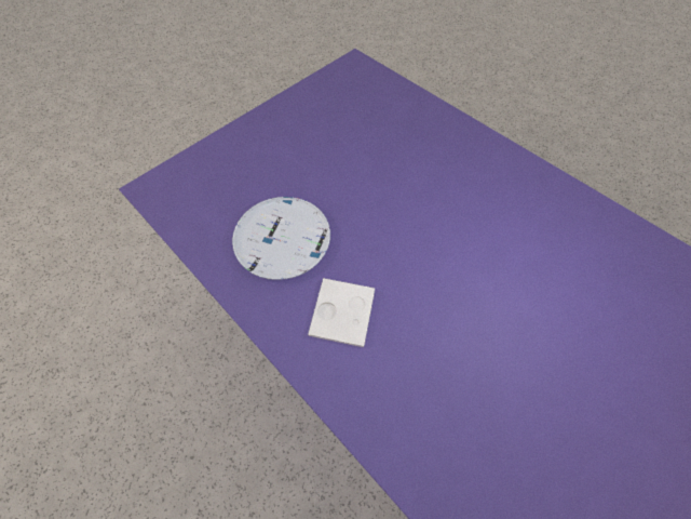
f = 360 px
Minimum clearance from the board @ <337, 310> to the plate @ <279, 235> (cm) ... 3.9
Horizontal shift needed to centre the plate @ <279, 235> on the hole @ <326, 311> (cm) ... 23.7
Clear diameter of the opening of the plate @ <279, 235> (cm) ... 24.3
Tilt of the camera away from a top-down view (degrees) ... 29
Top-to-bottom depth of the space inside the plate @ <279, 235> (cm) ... 1.5
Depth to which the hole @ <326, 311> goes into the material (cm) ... 1.0
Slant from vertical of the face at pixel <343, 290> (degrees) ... 90
